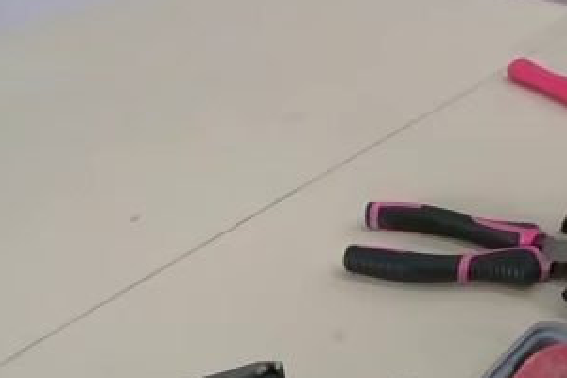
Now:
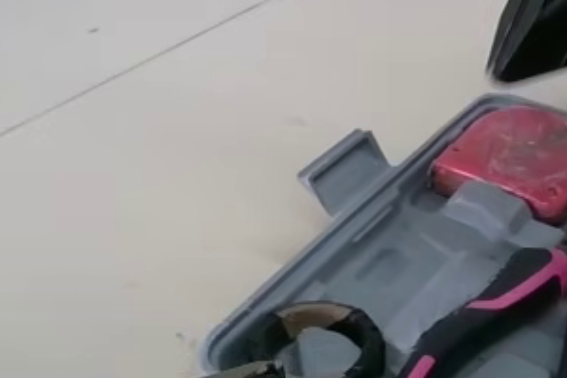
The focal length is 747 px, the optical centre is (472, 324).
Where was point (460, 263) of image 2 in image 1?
out of view
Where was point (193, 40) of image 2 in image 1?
[237, 230]
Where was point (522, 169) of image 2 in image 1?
out of view
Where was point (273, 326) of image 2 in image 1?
out of view
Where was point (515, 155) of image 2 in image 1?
out of view
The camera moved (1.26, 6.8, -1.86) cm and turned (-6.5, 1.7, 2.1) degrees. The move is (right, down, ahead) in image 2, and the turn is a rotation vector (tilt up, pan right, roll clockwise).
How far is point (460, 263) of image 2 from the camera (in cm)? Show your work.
Match in image 1: out of view, so can't triangulate
Depth ≈ 27.0 cm
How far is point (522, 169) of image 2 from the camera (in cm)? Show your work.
Match in image 1: out of view, so can't triangulate
Depth ≈ 30.6 cm
